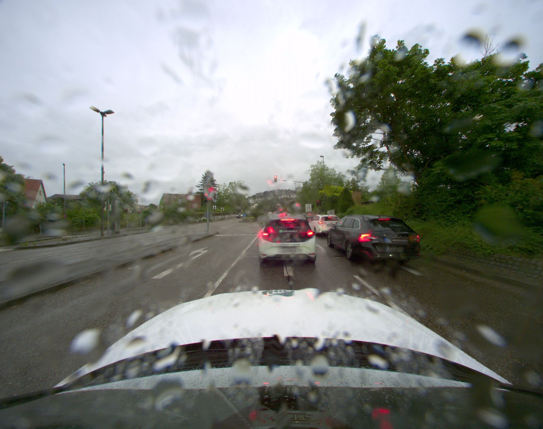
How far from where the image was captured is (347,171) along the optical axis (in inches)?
604

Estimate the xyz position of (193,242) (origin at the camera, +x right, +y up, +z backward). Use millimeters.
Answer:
(-4464, -1598, -11133)

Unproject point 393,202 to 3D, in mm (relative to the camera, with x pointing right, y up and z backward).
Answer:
(6834, 623, -11702)

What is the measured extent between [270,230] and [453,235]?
6.36m

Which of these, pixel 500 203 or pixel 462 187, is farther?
pixel 462 187

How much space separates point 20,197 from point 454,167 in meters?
47.2

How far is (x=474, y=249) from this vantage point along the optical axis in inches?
238

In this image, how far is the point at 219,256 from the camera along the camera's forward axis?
7.56 m

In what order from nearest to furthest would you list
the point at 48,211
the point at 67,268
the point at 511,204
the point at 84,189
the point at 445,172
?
the point at 67,268, the point at 511,204, the point at 445,172, the point at 48,211, the point at 84,189

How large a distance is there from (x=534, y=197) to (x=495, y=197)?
0.82 metres

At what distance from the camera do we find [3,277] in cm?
541

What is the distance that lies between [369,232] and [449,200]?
550 cm

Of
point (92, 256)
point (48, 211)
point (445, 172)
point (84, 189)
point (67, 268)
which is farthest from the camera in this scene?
point (84, 189)

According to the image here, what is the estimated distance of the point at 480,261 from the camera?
222 inches

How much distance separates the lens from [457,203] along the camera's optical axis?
8.57m

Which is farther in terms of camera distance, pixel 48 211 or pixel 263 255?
pixel 48 211

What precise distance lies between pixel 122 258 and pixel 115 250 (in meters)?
3.63

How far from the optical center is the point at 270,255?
5.83 m

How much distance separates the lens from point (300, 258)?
5.92m

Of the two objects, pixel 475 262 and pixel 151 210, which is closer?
pixel 475 262

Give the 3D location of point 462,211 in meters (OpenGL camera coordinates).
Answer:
(7.80, 0.09, -8.44)

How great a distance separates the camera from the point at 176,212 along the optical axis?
41.4 metres

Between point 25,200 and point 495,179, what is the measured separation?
47284 mm
